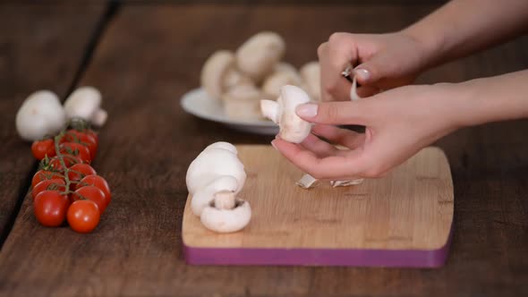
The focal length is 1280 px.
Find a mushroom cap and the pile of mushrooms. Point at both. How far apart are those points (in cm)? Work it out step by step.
Mushroom cap: at (214, 168), depth ≈ 112.7 cm
Pile of mushrooms: at (255, 75), depth ≈ 146.9 cm
Difference across the image ≈ 10.7 cm
Depth difference = 146.9 − 112.7 = 34.2 cm
Distance = √(difference across the image² + depth difference²) = √(10.7² + 34.2²) = 35.8 cm
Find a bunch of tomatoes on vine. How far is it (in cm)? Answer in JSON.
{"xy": [69, 180], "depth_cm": 116.5}
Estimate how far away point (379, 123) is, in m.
1.10
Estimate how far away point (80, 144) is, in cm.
127.4
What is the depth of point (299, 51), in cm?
172.2
